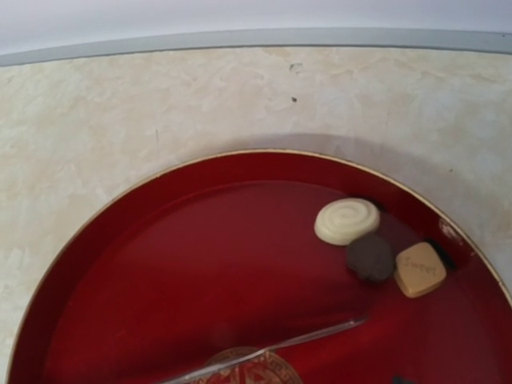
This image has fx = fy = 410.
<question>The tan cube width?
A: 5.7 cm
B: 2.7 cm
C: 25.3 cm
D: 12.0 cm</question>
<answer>B: 2.7 cm</answer>
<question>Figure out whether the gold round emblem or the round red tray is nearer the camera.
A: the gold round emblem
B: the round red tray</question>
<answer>A: the gold round emblem</answer>
